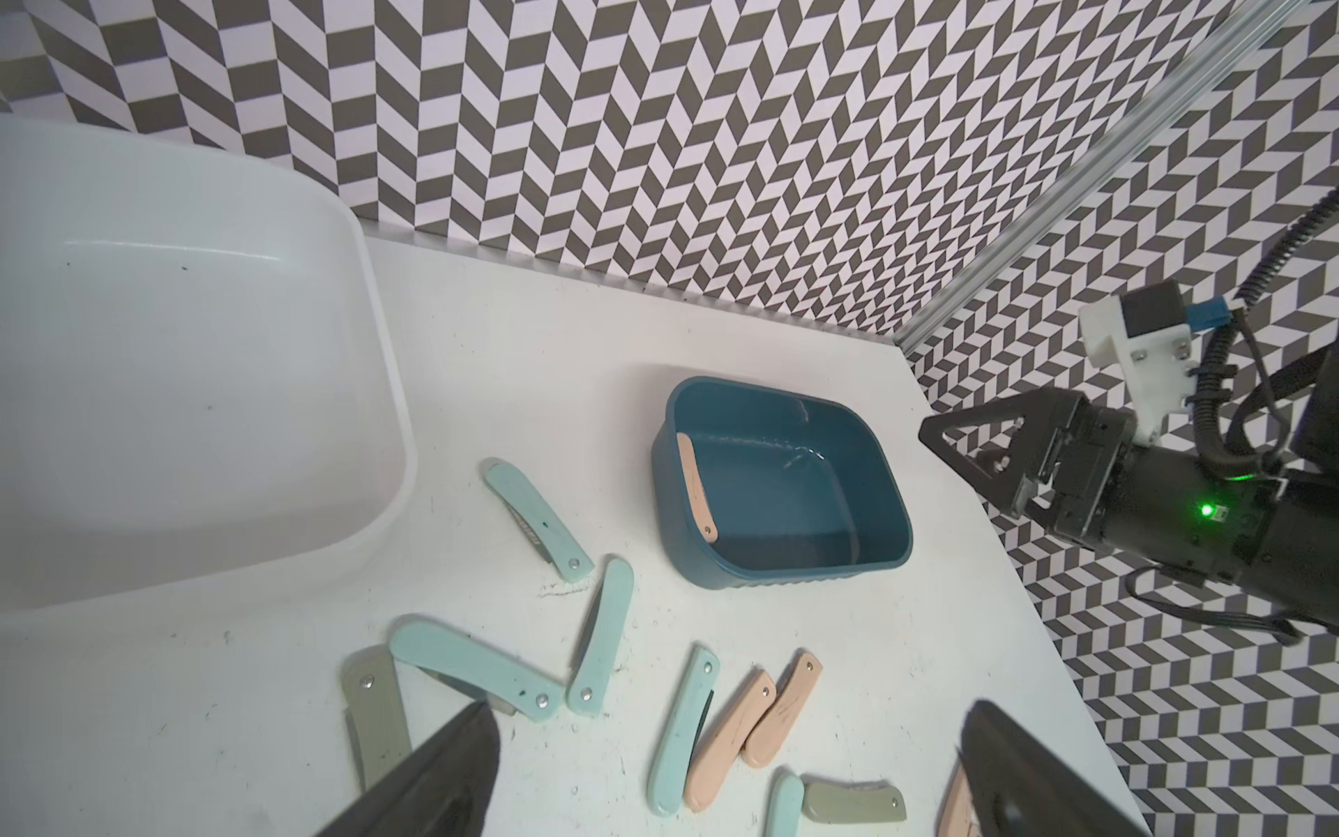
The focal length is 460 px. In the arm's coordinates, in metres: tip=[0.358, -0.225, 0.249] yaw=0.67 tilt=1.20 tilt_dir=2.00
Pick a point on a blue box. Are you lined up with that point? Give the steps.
Blue box: at (792, 466)
Spot straight below the gripper: (494, 792)
Error right in the image ≈ 0.234 m
Error up in the image ≈ 0.278 m
Image right, in the arm's axes = (cos(yaw), sin(yaw)) = (cos(0.67), sin(0.67)) = (0.784, 0.621)
Image up, in the arm's axes = (-sin(yaw), cos(yaw)) = (-0.621, 0.784)
Move = error right × image right + error up × image up = 0.234 × (0.784, 0.621) + 0.278 × (-0.621, 0.784) = (0.011, 0.363) m
Target = tip + move = (0.358, -0.225) + (0.011, 0.363) = (0.369, 0.138) m
Length of the move = √(0.011² + 0.363²) = 0.363 m
Lined up (within 0.02 m)? 0.363 ≥ 0.02, so no
